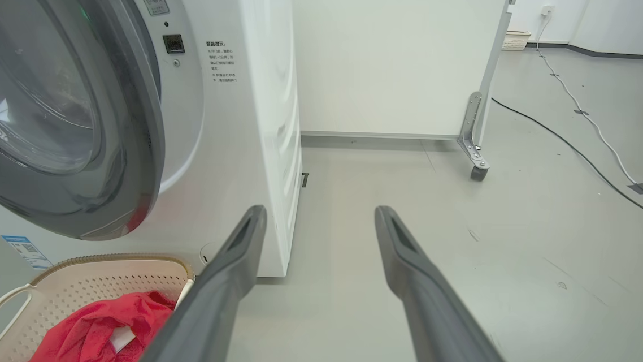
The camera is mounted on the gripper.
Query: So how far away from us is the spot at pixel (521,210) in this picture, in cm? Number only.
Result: 77.2
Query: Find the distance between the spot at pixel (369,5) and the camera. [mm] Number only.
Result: 756
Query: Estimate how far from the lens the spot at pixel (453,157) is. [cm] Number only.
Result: 99.9
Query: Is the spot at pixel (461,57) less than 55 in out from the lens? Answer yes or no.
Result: Yes.
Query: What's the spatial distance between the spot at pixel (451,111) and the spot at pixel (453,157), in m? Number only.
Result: 0.167
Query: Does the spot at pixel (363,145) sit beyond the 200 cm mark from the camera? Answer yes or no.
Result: No.
